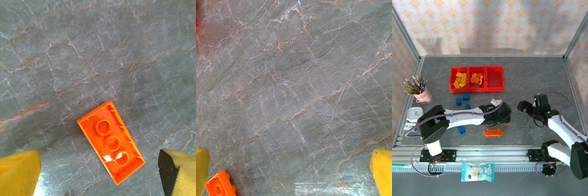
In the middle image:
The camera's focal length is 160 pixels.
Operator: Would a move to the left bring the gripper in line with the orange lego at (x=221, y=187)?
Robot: Yep.
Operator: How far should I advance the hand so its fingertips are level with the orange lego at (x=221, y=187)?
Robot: About 50 mm, forward only.
